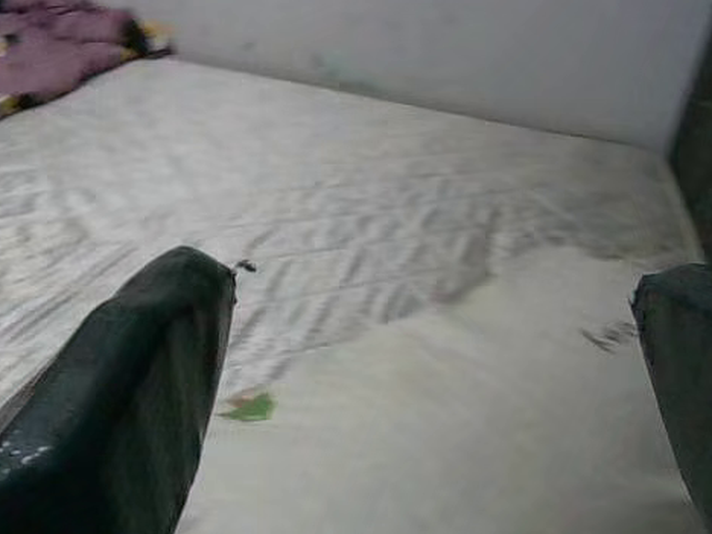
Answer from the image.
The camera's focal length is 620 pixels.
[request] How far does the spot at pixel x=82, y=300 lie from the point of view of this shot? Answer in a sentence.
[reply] I'd say 76.8 centimetres.
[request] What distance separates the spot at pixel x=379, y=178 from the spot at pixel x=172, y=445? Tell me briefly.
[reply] 106.4 centimetres or so.
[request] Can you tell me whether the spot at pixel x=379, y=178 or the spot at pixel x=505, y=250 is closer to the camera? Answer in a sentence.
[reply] I'd say the spot at pixel x=505, y=250.
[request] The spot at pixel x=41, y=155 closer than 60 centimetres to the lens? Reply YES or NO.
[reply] NO
